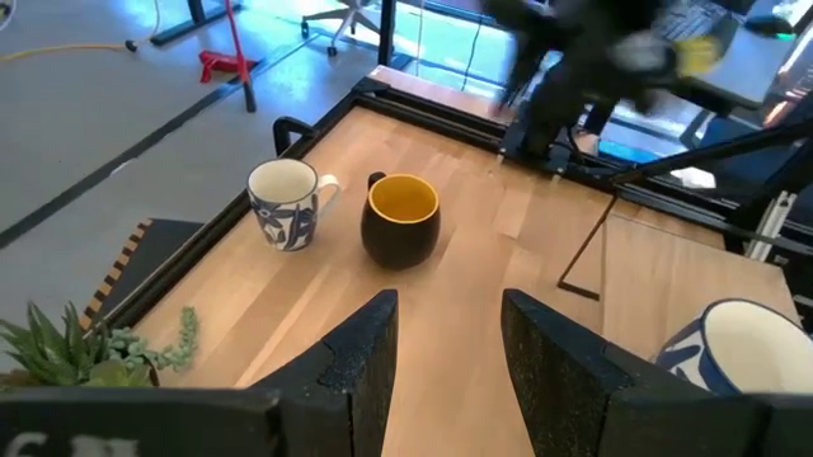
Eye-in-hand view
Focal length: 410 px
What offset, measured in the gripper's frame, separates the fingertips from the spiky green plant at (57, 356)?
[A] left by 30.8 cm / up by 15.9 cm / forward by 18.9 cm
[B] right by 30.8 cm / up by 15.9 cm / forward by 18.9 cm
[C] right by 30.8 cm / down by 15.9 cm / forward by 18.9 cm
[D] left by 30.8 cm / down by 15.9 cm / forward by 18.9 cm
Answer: [D] left by 30.8 cm / down by 15.9 cm / forward by 18.9 cm
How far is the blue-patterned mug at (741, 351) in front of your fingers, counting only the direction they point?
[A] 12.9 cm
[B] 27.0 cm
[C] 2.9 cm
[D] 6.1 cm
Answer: [A] 12.9 cm
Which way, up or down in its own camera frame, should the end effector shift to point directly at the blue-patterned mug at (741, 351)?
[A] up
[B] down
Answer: [B] down
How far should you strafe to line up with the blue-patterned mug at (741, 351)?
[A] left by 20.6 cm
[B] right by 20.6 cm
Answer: [B] right by 20.6 cm
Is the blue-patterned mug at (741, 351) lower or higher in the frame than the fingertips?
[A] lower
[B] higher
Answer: [A] lower
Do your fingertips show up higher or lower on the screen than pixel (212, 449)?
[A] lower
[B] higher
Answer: [B] higher
